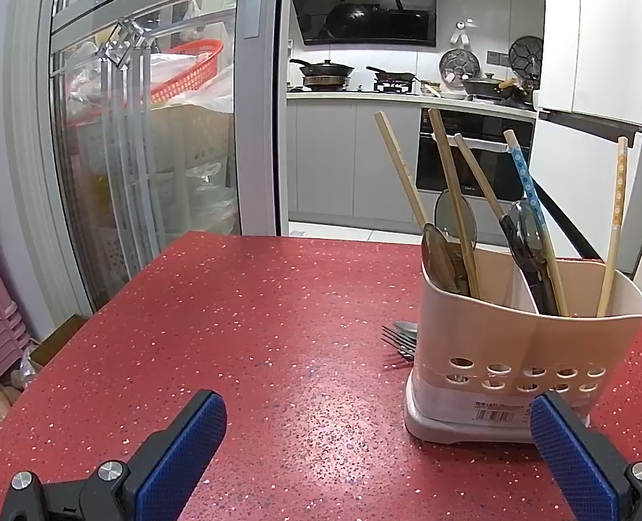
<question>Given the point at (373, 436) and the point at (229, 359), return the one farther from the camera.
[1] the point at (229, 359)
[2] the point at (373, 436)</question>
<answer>[1] the point at (229, 359)</answer>
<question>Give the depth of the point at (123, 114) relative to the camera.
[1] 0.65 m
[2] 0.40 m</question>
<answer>[1] 0.65 m</answer>
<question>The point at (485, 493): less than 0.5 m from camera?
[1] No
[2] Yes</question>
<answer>[2] Yes</answer>
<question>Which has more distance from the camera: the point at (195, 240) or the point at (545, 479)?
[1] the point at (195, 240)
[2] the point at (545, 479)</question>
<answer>[1] the point at (195, 240)</answer>
